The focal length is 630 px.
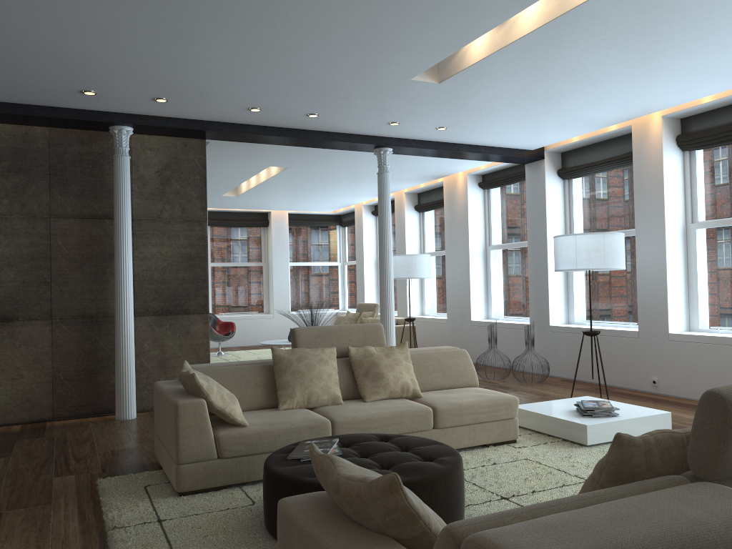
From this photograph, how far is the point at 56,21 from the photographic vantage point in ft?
13.3

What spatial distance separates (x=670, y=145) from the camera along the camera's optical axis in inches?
269

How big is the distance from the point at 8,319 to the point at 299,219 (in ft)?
29.9

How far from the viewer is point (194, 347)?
6.83 meters

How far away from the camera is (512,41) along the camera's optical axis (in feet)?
15.1

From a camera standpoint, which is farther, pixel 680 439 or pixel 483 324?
pixel 483 324

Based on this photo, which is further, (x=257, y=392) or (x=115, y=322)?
(x=115, y=322)

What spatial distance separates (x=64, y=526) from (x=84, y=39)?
124 inches

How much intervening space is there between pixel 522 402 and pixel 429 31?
3.96 meters

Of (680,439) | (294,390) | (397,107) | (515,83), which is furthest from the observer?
(397,107)

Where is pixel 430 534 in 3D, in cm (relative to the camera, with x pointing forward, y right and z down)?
(165, 17, 68)

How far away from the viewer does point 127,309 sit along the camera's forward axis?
6255 mm

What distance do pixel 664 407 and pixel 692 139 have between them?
9.27 feet

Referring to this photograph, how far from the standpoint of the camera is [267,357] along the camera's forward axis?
37.7 feet

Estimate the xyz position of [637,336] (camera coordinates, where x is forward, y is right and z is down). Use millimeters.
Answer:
(7118, 3054, 694)

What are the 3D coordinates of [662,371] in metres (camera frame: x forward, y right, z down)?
(6.84, 3.19, 1.04)

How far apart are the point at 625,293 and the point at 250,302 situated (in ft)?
29.0

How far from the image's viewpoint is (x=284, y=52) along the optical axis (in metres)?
4.70

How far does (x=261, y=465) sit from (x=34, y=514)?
1.30 metres

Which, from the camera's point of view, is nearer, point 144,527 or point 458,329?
point 144,527

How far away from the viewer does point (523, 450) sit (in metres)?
4.64

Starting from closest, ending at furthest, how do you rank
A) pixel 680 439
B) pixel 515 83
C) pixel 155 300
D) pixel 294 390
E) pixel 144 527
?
1. pixel 680 439
2. pixel 144 527
3. pixel 294 390
4. pixel 515 83
5. pixel 155 300

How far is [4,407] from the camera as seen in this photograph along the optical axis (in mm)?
6043
